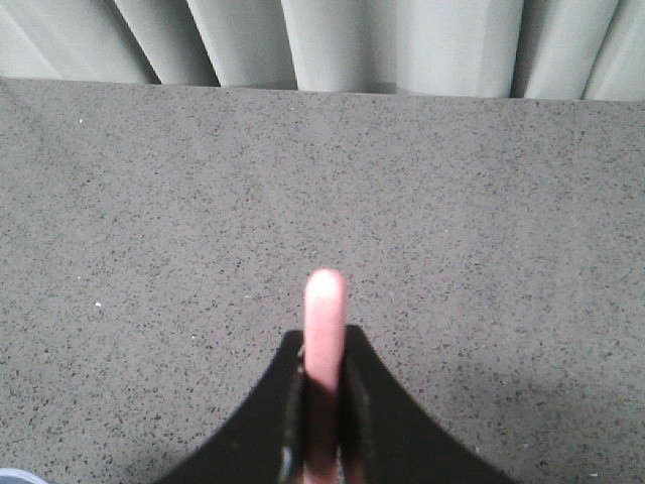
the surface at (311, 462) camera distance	3.0 inches.
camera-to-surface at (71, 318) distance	13.8 inches.
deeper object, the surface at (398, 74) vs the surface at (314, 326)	The surface at (398, 74).
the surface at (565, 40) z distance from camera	14.1 inches.
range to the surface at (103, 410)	12.1 inches.
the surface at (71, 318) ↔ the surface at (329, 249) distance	7.4 inches.
